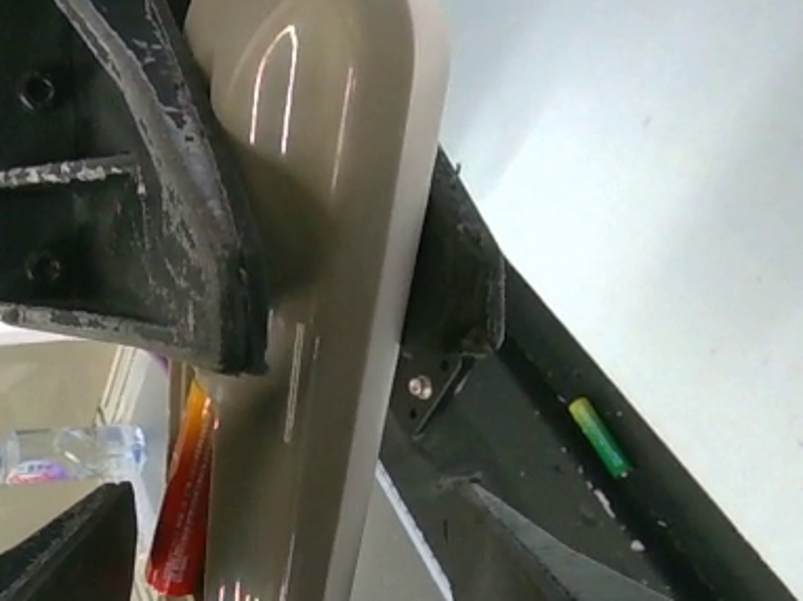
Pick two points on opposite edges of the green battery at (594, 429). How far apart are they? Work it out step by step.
Physical span: about 4.3 cm
Edges: (575, 400), (625, 476)
Span in pixels = sqrt((625 - 575)^2 + (476 - 400)^2) = 91 px
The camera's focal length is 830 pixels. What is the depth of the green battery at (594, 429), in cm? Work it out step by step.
Depth = focal length * physical span / span in pixels = 830 * 4.3 / 91 = 39.2 cm
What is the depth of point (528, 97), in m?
0.421
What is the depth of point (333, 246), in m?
0.095
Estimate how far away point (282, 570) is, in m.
0.121
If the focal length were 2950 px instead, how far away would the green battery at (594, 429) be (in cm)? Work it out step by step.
Depth = focal length * physical span / span in pixels = 2950 * 4.3 / 91 = 139.4 cm
